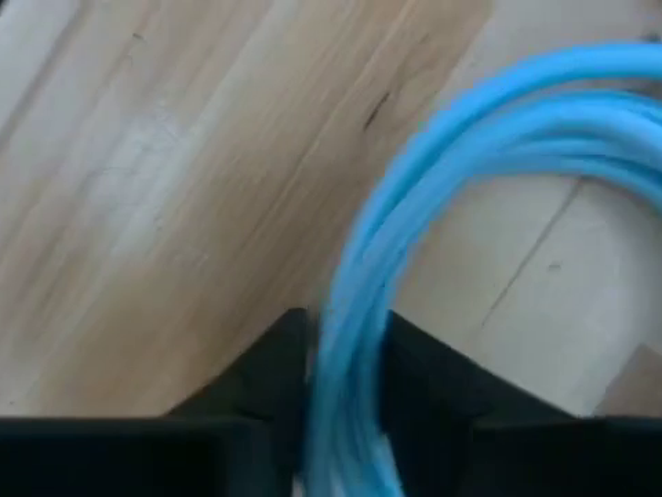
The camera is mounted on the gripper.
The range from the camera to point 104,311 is 10.1 cm.
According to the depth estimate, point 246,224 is 10.6 cm from the camera.
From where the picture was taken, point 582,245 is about 12.3 cm away.
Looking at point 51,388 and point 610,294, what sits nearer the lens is point 51,388.
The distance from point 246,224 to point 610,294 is 10.0 cm.
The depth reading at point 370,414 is 9.8 cm.
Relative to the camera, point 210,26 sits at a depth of 10.0 cm.
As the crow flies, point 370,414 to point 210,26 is 9.4 cm.
